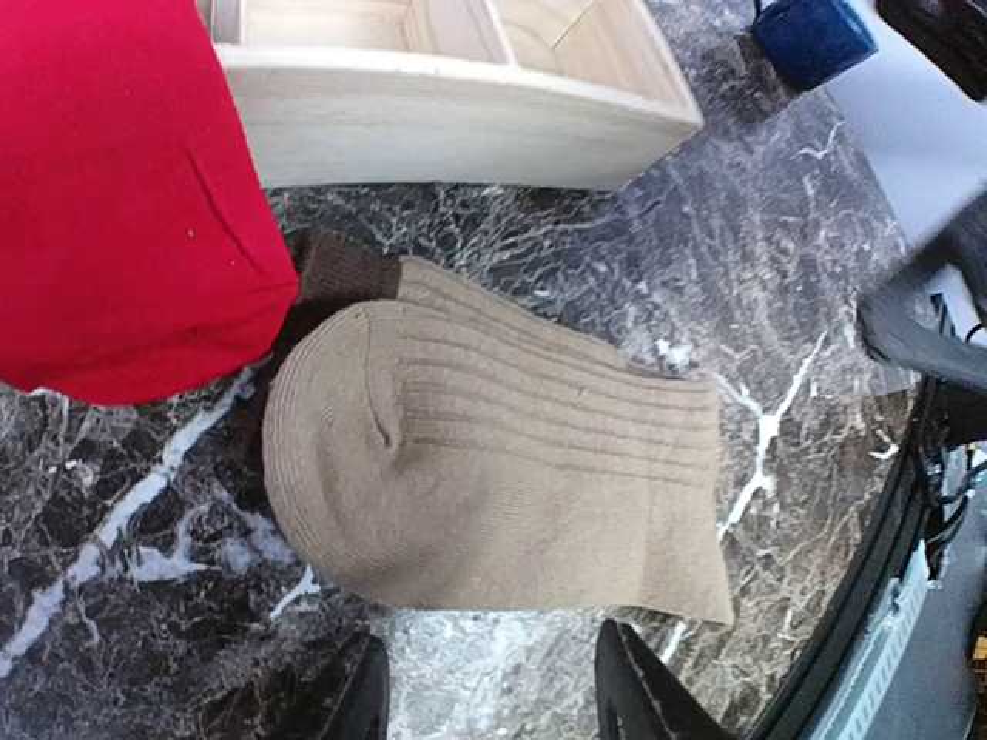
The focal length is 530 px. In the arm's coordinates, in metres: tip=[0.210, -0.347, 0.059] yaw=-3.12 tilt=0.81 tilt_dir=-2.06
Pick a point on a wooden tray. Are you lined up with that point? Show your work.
Wooden tray: pixel (560, 93)
Going straight down, the gripper lands at: (423, 616)
Error right in the image ≈ 0.022 m
Error up in the image ≈ 0.133 m
Image right, in the arm's axes = (cos(yaw), sin(yaw)) = (cos(-3.12), sin(-3.12)) = (-1.000, -0.022)
Image up, in the arm's axes = (-sin(yaw), cos(yaw)) = (0.022, -1.000)
Move = error right × image right + error up × image up = 0.022 × (-1.000, -0.022) + 0.133 × (0.022, -1.000) = (-0.019, -0.133) m
Target = tip + move = (0.210, -0.347) + (-0.019, -0.133) = (0.191, -0.480) m
Length of the move = √((-0.019)² + (-0.133)²) = 0.134 m
Lined up (within 0.02 m)? 0.134 ≥ 0.02, so no
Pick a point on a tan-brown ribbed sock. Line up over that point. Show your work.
Tan-brown ribbed sock: pixel (468, 455)
Going straight down, the gripper lands at: (423, 616)
Error right in the image ≈ 0.013 m
Error up in the image ≈ 0.041 m
Image right, in the arm's axes = (cos(yaw), sin(yaw)) = (cos(-3.12), sin(-3.12)) = (-1.000, -0.022)
Image up, in the arm's axes = (-sin(yaw), cos(yaw)) = (0.022, -1.000)
Move = error right × image right + error up × image up = 0.013 × (-1.000, -0.022) + 0.041 × (0.022, -1.000) = (-0.012, -0.041) m
Target = tip + move = (0.210, -0.347) + (-0.012, -0.041) = (0.198, -0.388) m
Length of the move = √((-0.012)² + (-0.041)²) = 0.043 m
Lined up to begin with (within 0.02 m)? 0.043 ≥ 0.02, so no
